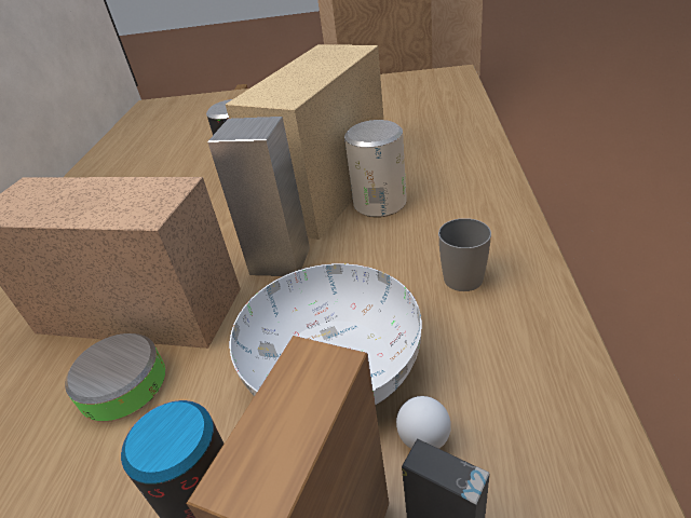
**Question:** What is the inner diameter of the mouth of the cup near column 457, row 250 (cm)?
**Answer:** 5.1 cm

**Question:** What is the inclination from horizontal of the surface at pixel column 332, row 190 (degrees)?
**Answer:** 90 degrees

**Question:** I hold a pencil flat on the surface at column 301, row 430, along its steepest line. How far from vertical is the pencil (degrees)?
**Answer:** 90 degrees

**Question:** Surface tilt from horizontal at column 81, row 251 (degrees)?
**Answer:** 90 degrees

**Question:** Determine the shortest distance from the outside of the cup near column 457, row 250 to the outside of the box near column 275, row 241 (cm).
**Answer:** 16.4 cm

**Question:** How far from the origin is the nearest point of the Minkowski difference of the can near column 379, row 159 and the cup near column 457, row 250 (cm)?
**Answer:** 12.8 cm

